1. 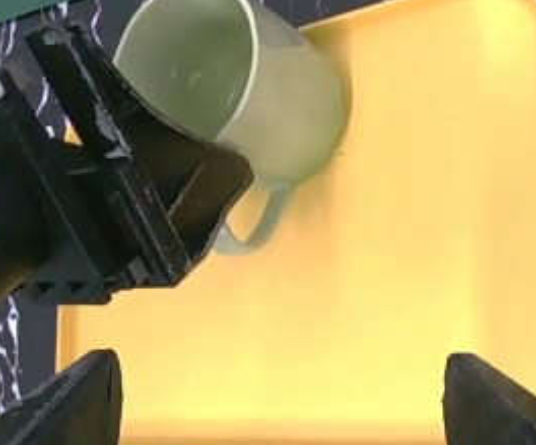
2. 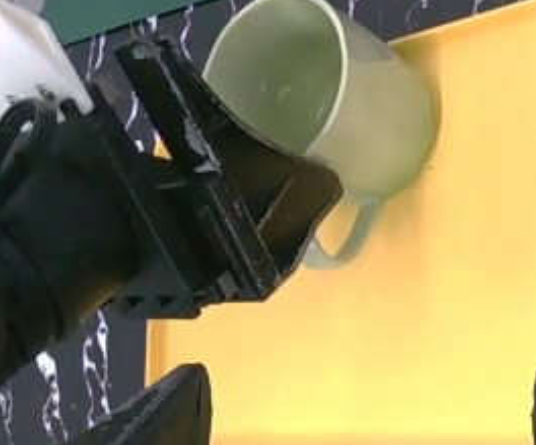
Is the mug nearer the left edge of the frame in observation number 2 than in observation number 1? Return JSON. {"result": "no"}
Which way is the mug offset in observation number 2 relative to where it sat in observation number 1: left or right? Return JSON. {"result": "right"}
